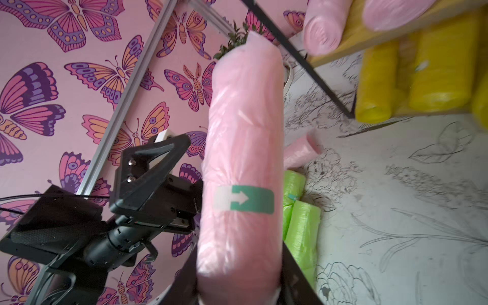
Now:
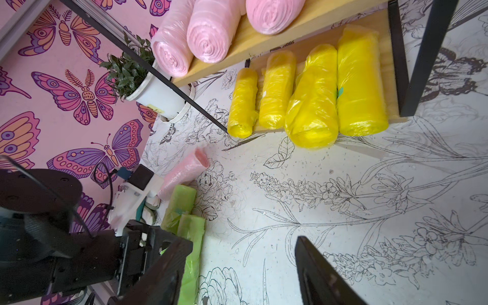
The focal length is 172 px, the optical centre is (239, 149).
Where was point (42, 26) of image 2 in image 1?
[169, 30]
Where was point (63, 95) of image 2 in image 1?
[182, 86]
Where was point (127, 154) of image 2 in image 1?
hidden
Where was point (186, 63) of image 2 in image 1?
[339, 37]
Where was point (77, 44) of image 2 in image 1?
[190, 41]
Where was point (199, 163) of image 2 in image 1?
[312, 149]
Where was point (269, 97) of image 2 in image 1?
[437, 68]
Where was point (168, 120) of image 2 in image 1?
hidden
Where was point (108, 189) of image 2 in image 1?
hidden
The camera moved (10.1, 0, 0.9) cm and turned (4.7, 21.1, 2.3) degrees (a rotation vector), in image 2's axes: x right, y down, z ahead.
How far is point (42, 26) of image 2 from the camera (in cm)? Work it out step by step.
Match in image 1: (169, 30)
Lens distortion: small, but non-square pixels can throw off triangulation
Depth by eye ≈ 49.7 cm
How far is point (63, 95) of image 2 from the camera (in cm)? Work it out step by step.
Match in image 1: (182, 86)
Lens distortion: small
Corrected for the turn = (182, 86) rotated by (-4.7, -21.1, -2.3) degrees = (98, 94)
Parallax in x = 98 - 63 = 35 px
Pixels from centre = 98 - 239 = -141 px
Depth = (focal length · move right - pixels from centre · move ahead) / parallax = (172 · 10.1 - (-141) · 0.9) / 35 = (1737.2 - (-126.9)) / 35 = 1864.1 / 35 = 53.3 cm
